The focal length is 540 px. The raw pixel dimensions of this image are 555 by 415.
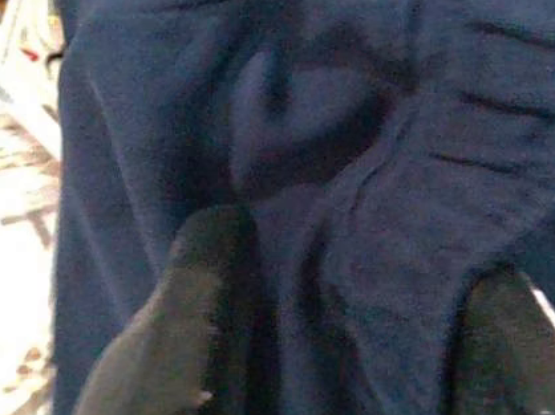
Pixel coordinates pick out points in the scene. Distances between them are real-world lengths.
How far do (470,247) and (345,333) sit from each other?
28 millimetres

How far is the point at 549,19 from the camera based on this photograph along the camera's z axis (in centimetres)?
7.7

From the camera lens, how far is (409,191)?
0.296 ft

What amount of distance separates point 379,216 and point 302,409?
0.037 m

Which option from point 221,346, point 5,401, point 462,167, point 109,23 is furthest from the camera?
point 5,401

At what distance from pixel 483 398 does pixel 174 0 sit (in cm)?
8.6

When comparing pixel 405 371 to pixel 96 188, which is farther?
pixel 96 188

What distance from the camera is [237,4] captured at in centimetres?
10.2

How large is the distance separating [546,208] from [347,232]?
1.35 inches

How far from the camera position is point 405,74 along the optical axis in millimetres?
93

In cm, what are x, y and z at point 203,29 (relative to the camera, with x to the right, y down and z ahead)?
(-1.4, -3.4, 10.2)

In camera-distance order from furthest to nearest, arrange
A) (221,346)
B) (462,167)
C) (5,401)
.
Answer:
(5,401), (462,167), (221,346)

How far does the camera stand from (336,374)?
0.095 m

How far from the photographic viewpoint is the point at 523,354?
0.062 meters

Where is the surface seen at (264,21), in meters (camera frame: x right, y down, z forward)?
(-0.002, -0.035, 0.102)

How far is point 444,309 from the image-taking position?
0.074m

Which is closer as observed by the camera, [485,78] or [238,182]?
[485,78]

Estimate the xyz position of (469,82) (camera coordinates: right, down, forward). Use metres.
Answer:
(0.031, -0.020, 0.084)

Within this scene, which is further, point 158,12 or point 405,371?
point 158,12

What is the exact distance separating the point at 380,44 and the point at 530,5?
25 millimetres

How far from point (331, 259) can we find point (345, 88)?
0.032 metres

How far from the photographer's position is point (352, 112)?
99 millimetres

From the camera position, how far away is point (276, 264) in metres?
0.102
